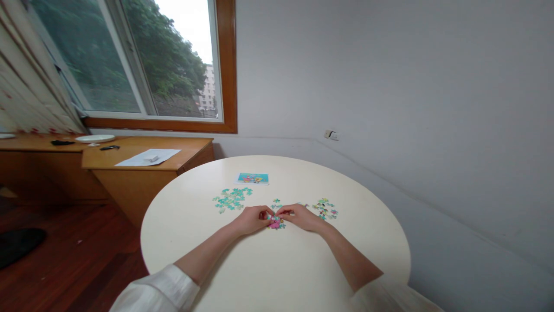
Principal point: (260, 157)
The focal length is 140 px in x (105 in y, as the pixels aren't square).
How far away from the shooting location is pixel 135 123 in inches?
53.13

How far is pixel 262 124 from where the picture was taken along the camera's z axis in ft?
4.565

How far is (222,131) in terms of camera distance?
1437 millimetres

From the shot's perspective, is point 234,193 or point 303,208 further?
point 234,193

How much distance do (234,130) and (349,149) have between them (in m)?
1.050

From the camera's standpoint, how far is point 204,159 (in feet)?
3.929

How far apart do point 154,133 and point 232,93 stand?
94.4 centimetres

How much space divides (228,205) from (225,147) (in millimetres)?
1172

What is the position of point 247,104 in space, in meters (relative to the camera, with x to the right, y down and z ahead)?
(-0.119, -0.654, 1.278)

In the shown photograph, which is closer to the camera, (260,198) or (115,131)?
(260,198)

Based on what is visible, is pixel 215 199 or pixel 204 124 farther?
pixel 204 124

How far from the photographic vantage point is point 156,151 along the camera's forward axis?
90.0 centimetres

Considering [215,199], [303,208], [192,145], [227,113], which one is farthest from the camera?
[227,113]

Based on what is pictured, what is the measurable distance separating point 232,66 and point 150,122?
1027 mm

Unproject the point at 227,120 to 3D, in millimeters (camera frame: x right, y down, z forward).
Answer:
(-335, -486, 1383)

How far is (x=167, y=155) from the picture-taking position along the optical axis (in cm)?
86.8

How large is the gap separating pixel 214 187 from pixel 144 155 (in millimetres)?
625

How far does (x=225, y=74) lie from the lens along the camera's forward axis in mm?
1161

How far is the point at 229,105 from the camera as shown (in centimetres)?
130.3

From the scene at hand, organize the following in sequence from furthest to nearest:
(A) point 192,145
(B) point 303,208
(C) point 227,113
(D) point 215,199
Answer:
(C) point 227,113 → (A) point 192,145 → (D) point 215,199 → (B) point 303,208

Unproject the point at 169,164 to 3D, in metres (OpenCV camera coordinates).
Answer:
(-0.491, 0.054, 0.746)

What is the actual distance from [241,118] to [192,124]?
1.664 feet

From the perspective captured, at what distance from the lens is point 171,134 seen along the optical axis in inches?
55.58
